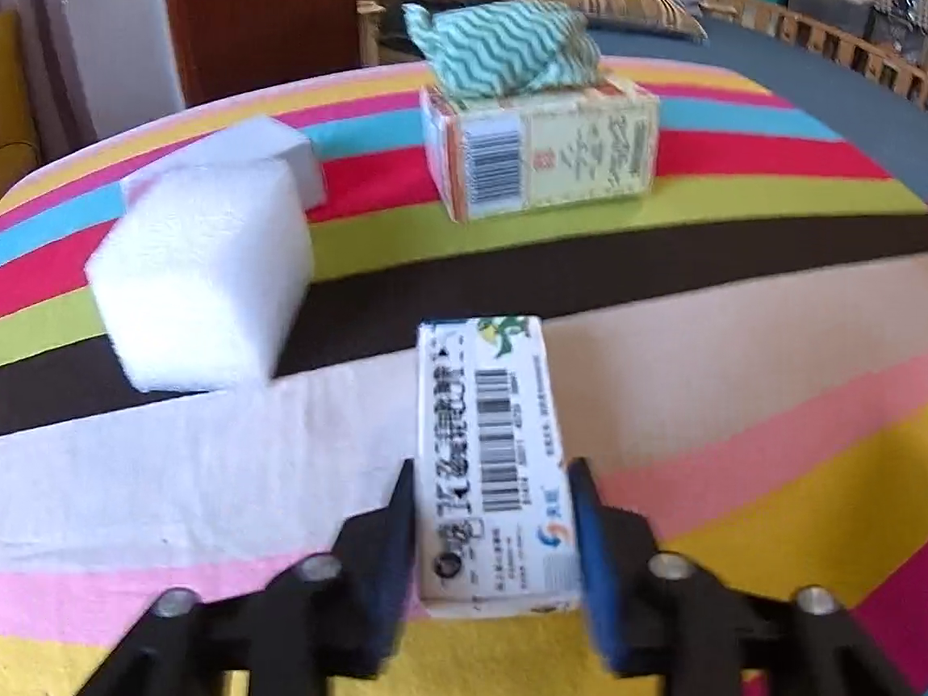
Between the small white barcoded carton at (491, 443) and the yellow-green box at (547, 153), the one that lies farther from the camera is the yellow-green box.
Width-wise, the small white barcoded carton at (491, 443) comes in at 3.2 centimeters.
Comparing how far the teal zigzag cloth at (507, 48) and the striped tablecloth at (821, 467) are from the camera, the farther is the teal zigzag cloth.
